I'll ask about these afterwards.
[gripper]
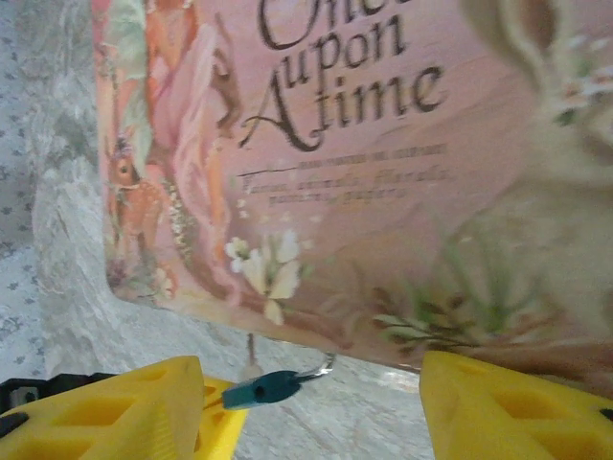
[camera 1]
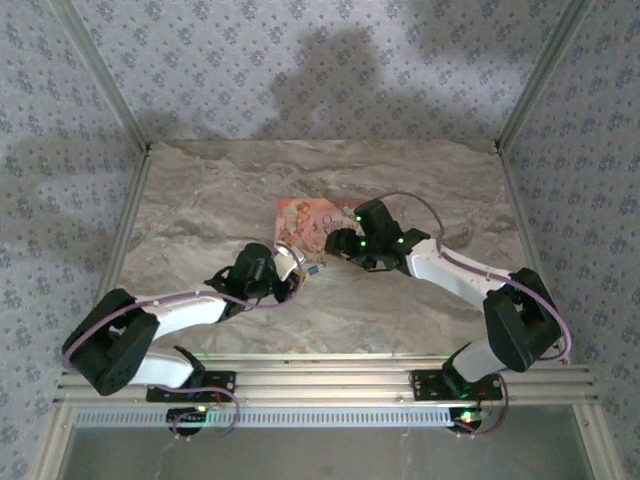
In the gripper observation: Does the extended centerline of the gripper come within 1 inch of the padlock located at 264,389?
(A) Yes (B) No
B
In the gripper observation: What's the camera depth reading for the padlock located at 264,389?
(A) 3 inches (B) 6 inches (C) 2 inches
B
